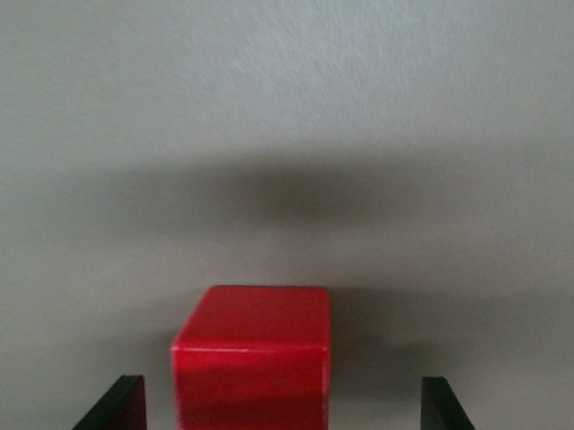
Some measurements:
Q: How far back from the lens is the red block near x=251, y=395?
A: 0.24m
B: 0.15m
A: B
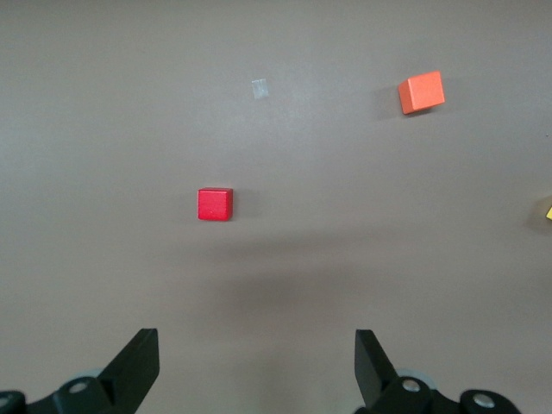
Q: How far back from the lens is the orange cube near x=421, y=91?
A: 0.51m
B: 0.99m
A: A
